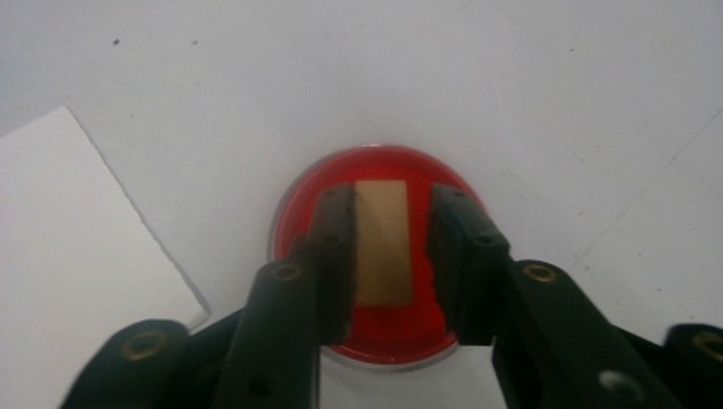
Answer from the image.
Find the distance between point (270, 249) and the camera. No need to be exact. Say it as you would aloud. Answer: fourteen centimetres
When you look at this picture and think about how far things are from the camera, which would you say is nearer, point (660, 116) or point (648, 311)? Answer: point (648, 311)
camera to point (149, 288) distance pls
No need to be exact. Say it as you would aloud. Answer: thirteen centimetres
What's the depth of point (439, 109) in this frame? No need to be exact. Say it as you would aloud. Answer: sixteen centimetres
Estimate depth: point (691, 251). No need to be exact. Say it as you would aloud. Answer: fifteen centimetres
